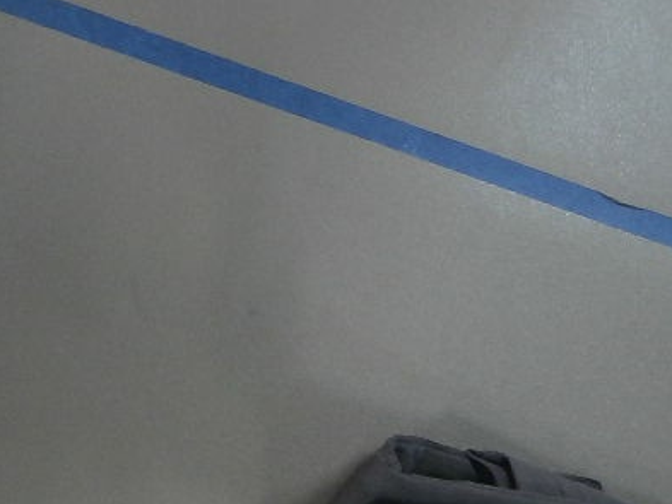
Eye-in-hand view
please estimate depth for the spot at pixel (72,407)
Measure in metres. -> Maybe 0.215 m.
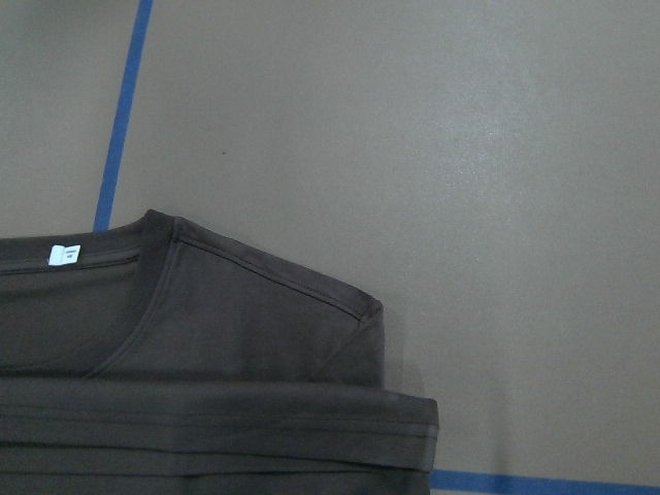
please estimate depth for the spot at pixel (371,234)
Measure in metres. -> Maybe 0.295 m.
